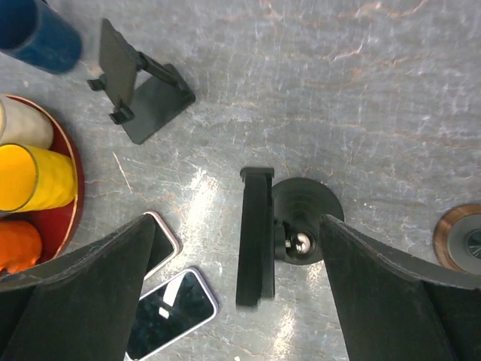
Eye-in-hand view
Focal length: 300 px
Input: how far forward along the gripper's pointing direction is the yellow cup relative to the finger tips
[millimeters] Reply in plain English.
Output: Approximately 159 millimeters.
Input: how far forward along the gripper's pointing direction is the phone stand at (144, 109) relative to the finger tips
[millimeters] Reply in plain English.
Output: Approximately 277 millimeters.
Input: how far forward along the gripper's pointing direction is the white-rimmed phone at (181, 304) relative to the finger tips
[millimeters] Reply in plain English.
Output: Approximately 51 millimeters.
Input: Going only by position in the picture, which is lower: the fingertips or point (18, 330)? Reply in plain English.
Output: In the picture, point (18, 330) appears lower than the fingertips.
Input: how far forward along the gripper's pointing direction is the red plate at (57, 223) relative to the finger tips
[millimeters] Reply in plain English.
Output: Approximately 162 millimeters.
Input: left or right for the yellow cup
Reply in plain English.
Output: Easy: left.
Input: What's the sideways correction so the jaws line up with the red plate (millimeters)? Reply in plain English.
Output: Roughly 276 millimeters to the left.
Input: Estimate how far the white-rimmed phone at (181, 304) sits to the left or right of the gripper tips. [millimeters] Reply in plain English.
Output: 77 millimeters to the left.
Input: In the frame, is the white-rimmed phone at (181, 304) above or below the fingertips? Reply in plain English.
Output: The white-rimmed phone at (181, 304) appears below the fingertips in the frame.
